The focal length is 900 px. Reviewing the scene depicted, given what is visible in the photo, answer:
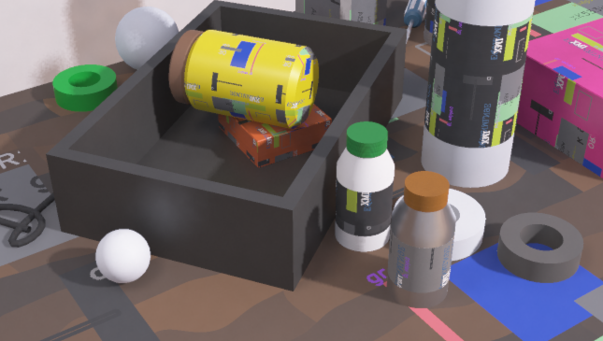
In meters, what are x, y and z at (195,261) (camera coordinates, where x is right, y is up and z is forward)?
(-0.080, -0.069, 0.677)

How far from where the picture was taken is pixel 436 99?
29.06 inches

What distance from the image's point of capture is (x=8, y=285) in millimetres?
663

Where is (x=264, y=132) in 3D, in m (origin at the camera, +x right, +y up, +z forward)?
(-0.033, 0.033, 0.779)

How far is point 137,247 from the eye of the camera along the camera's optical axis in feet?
2.123

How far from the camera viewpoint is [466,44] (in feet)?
2.271

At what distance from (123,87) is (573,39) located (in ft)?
1.351

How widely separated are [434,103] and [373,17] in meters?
0.284

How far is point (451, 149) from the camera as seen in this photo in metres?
0.749

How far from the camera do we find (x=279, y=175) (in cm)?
77.5

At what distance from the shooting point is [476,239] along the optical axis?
0.687 m

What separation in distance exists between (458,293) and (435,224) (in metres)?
0.077

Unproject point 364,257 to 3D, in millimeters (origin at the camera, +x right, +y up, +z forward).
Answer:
(48, -67, 689)

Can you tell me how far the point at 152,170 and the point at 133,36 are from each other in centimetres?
27.8

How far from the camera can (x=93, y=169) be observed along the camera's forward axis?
2.175ft

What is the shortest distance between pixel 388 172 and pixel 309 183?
6.3cm

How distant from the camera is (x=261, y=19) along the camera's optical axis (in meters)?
0.882

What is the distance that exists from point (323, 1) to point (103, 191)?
399 millimetres
